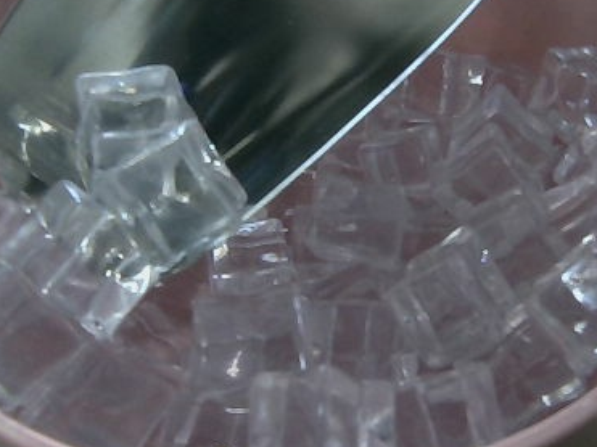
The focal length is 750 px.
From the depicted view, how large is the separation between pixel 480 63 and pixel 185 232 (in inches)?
4.69

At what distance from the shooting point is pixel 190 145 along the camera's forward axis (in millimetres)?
166

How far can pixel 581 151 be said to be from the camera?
0.193 m

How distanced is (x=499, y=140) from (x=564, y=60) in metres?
0.034

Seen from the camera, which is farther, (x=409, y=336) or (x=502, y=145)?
(x=502, y=145)

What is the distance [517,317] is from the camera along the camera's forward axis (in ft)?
0.553

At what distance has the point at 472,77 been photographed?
23.1 cm

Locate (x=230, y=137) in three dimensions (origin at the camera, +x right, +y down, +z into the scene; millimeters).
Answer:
(-16, -21, 185)

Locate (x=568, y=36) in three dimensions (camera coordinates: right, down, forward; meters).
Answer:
(0.083, -0.058, 0.223)

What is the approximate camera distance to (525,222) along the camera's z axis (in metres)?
0.183

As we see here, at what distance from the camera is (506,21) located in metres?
0.239

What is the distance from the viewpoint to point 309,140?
6.99 inches

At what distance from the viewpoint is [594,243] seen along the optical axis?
166 millimetres

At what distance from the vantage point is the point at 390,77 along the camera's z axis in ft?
0.576

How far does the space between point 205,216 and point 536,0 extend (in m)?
0.132

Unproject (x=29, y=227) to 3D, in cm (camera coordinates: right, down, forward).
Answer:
(-5.9, 0.1, 17.3)

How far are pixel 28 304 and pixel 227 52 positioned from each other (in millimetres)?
75

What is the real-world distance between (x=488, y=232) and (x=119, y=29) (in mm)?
104

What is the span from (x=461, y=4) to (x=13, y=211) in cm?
11.5
